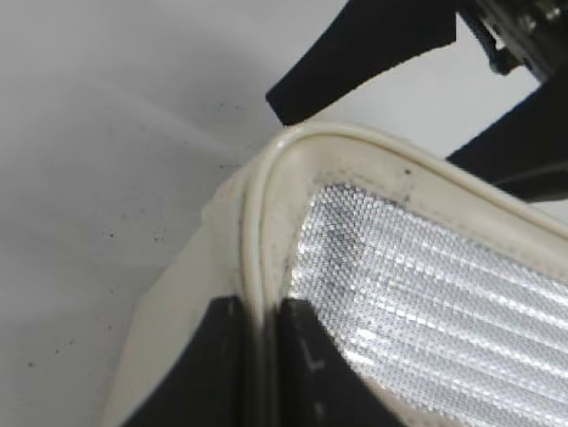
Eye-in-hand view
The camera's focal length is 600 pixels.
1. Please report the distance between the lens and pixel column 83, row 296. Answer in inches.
Around 9.4 in
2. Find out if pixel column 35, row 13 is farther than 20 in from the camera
No
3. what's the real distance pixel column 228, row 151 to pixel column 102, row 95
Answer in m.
Around 0.061 m
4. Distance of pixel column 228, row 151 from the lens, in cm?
Around 27.3 cm
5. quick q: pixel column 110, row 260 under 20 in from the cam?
Yes
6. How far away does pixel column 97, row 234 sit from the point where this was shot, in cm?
Around 24.7 cm
